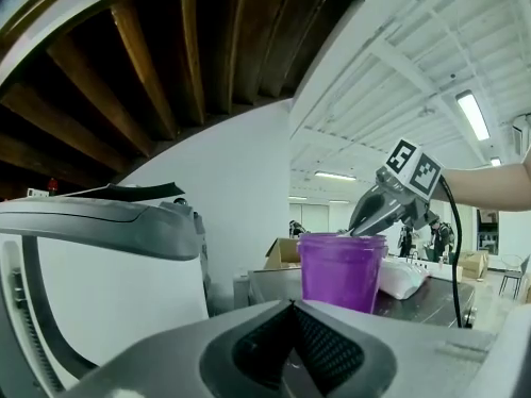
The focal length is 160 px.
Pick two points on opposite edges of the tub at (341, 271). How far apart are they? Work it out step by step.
True size ≈ 13.2 cm
Opposite edges: (301, 267), (379, 274)
Size in pixels = √((379 − 301)² + (274 − 267)²) = 78 px
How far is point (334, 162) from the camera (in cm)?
351.7
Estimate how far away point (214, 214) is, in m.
1.385
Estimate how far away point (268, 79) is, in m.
1.213
